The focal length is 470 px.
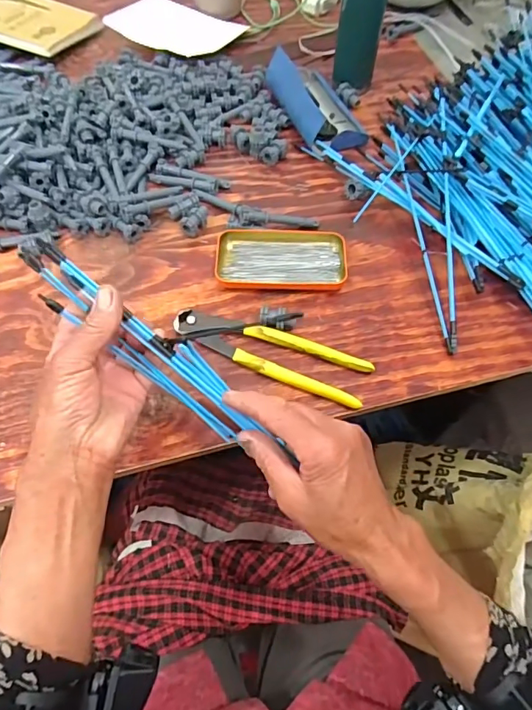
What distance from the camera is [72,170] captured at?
1.940 ft

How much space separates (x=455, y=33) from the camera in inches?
33.98

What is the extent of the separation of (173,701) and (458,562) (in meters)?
0.488

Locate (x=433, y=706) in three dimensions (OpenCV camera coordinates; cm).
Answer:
(11.3, 23.7, 31.8)

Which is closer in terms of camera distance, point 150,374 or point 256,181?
point 150,374

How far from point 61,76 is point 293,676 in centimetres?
89.1

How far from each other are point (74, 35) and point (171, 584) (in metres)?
0.830

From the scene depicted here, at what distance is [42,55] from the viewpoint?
741 millimetres

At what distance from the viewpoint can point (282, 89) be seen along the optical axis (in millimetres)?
676

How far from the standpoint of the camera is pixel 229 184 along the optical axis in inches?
24.37

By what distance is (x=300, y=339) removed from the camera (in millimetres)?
483

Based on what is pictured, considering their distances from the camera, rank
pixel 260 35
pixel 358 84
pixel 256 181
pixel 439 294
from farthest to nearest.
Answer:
pixel 260 35, pixel 358 84, pixel 256 181, pixel 439 294

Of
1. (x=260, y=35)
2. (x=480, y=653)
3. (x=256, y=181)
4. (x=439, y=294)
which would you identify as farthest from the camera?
(x=260, y=35)

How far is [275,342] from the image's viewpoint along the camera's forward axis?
1.589ft

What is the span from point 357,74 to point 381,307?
41.3 cm

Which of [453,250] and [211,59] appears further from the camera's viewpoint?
[211,59]

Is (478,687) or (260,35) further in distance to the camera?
(260,35)

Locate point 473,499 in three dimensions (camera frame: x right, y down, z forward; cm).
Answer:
(28.3, 19.7, 64.3)

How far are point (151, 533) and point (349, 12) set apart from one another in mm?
755

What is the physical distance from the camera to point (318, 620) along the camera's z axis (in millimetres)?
531

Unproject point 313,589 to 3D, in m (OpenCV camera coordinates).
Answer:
(0.056, 0.279, 0.561)

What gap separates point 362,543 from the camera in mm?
317

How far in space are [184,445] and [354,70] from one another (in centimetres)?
61.2
